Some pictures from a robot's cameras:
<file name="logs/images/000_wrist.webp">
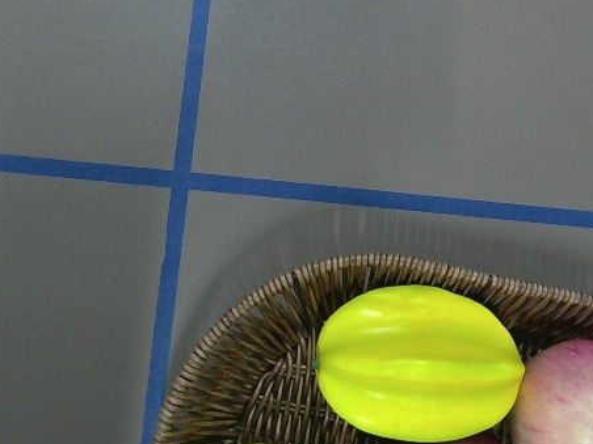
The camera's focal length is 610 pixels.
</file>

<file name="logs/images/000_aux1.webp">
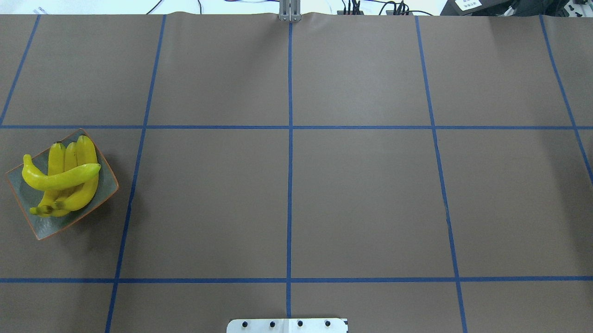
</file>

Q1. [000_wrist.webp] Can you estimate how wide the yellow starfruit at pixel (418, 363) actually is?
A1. 0.100 m.

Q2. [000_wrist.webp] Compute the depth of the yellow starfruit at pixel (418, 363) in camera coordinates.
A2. 0.286 m.

